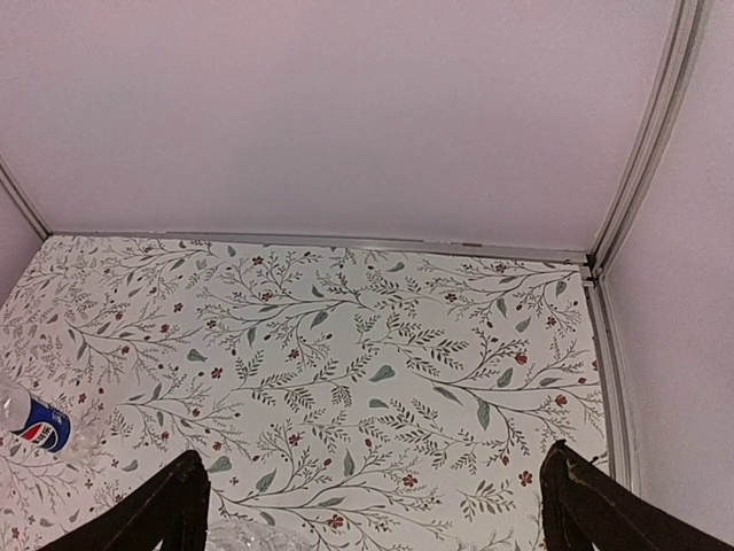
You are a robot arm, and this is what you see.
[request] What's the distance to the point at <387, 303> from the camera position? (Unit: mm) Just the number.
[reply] 527
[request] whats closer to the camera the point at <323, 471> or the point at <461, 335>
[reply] point at <323, 471>
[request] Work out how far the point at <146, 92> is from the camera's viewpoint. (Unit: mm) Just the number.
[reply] 450
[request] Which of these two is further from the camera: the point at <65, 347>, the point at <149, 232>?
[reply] point at <149, 232>
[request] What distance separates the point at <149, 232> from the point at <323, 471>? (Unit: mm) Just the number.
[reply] 555
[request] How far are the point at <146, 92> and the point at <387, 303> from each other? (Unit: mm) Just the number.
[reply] 456
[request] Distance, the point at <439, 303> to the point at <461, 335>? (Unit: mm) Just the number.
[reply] 56
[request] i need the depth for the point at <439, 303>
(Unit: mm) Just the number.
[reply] 520
